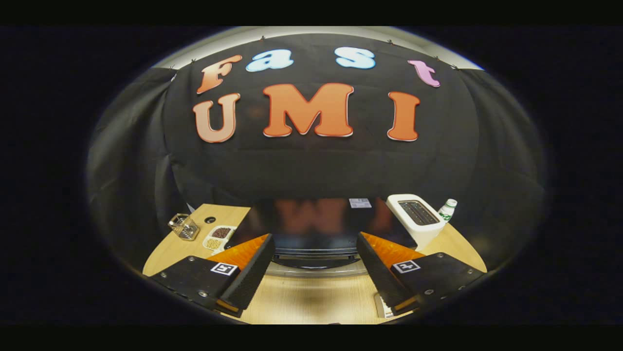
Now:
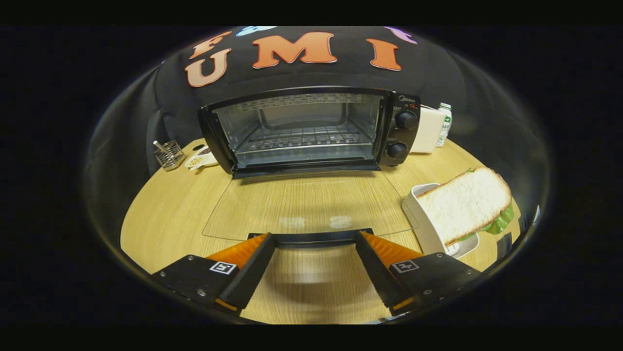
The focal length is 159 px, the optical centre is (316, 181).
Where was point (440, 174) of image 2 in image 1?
hidden
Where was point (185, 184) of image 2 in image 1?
hidden
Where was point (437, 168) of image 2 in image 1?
hidden
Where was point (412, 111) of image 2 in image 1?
moved
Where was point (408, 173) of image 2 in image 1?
hidden
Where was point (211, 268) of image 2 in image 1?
on the gripper
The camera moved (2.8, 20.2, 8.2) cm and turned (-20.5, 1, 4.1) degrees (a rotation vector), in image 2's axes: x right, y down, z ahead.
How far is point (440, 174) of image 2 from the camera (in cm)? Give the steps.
Same point in image 1: hidden, so can't triangulate
Estimated depth ~ 29.6 cm
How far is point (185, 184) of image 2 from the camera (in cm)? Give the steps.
Same point in image 1: hidden, so can't triangulate
Estimated depth ~ 34.5 cm
